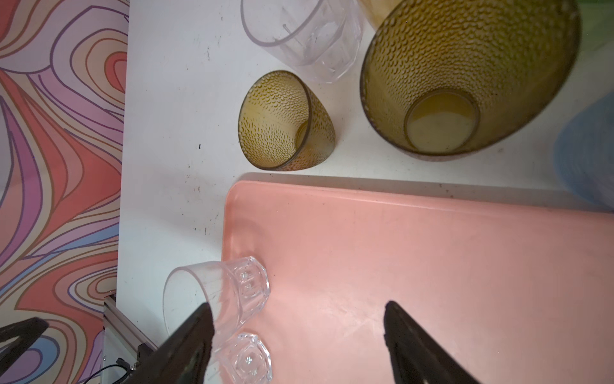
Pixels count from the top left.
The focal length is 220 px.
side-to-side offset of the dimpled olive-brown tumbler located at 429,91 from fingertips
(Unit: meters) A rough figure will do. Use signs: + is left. -0.11
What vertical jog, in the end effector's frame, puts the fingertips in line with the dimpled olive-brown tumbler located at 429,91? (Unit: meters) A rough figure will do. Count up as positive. 0.08
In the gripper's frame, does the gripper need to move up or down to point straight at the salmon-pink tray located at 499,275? down
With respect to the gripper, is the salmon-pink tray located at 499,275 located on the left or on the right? right
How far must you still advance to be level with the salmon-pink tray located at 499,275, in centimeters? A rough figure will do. 5
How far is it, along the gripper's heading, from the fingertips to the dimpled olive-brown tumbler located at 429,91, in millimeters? 129
